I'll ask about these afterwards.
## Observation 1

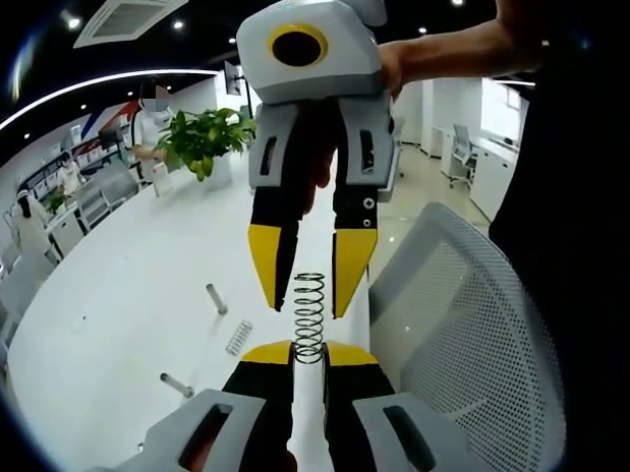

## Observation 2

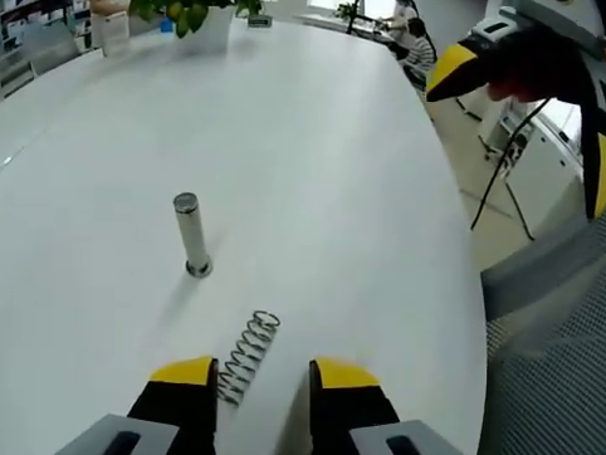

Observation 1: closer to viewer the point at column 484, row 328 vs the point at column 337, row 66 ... point at column 337, row 66
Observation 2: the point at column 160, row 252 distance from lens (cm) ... 15.5
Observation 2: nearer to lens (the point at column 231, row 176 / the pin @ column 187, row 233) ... pin @ column 187, row 233
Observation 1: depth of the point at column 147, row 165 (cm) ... 107.9
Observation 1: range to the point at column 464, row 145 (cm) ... 228.0
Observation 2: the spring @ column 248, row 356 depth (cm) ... 12.5
